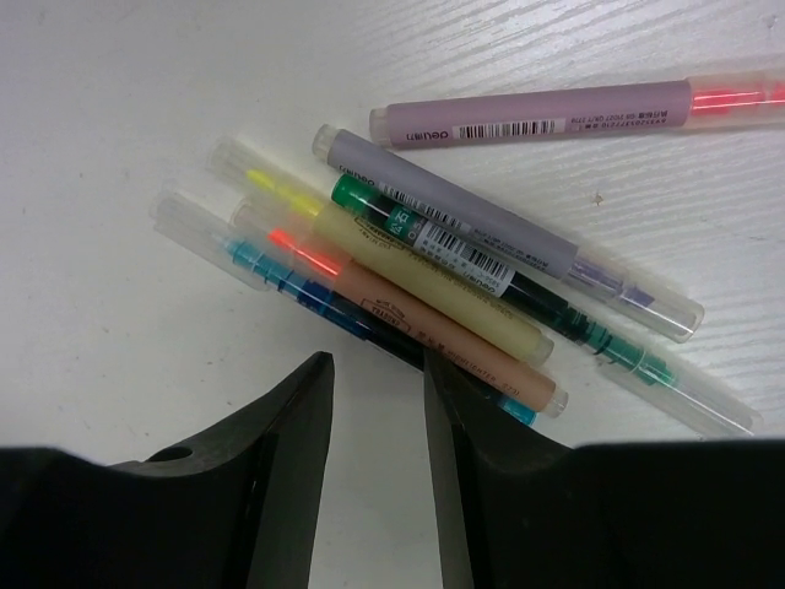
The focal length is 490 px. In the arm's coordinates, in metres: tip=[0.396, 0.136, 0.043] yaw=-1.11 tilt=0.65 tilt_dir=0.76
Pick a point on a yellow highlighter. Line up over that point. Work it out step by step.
Yellow highlighter: pixel (285, 203)
Where the gripper would land: (385, 349)
Offset right in the image ≈ -0.031 m
Offset up in the image ≈ 0.046 m
Image right, in the arm's axes = (cos(yaw), sin(yaw)) = (cos(-1.11), sin(-1.11)) = (0.445, -0.896)
Image up, in the arm's axes = (-sin(yaw), cos(yaw)) = (0.896, 0.445)
Move = offset right × image right + offset up × image up = -0.031 × (0.445, -0.896) + 0.046 × (0.896, 0.445) = (0.027, 0.048) m
Goal = tip + move = (0.396, 0.136) + (0.027, 0.048) = (0.423, 0.184) m
Distance to move = √(0.027² + 0.048²) = 0.055 m
Already lined up (within 0.02 m)? 0.055 ≥ 0.02, so no
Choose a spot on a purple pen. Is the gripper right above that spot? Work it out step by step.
Purple pen: pixel (731, 98)
Where the gripper would land: (385, 349)
Offset right in the image ≈ 0.089 m
Offset up in the image ≈ 0.072 m
Image right, in the arm's axes = (cos(yaw), sin(yaw)) = (cos(-1.11), sin(-1.11)) = (0.445, -0.896)
Image up, in the arm's axes = (-sin(yaw), cos(yaw)) = (0.896, 0.445)
Move = offset right × image right + offset up × image up = 0.089 × (0.445, -0.896) + 0.072 × (0.896, 0.445) = (0.104, -0.048) m
Goal = tip + move = (0.396, 0.136) + (0.104, -0.048) = (0.500, 0.088) m
Distance to move = √(0.104² + (-0.048)²) = 0.115 m
Lined up (within 0.02 m)? 0.115 ≥ 0.02, so no
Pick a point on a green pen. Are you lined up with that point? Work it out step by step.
Green pen: pixel (677, 389)
Where the gripper would land: (385, 349)
Offset right in the image ≈ 0.090 m
Offset up in the image ≈ -0.009 m
Image right, in the arm's axes = (cos(yaw), sin(yaw)) = (cos(-1.11), sin(-1.11)) = (0.445, -0.896)
Image up, in the arm's axes = (-sin(yaw), cos(yaw)) = (0.896, 0.445)
Move = offset right × image right + offset up × image up = 0.090 × (0.445, -0.896) + (-0.009) × (0.896, 0.445) = (0.032, -0.085) m
Goal = tip + move = (0.396, 0.136) + (0.032, -0.085) = (0.428, 0.051) m
Distance to move = √(0.032² + (-0.085)²) = 0.091 m
Lined up (within 0.02 m)? 0.091 ≥ 0.02, so no
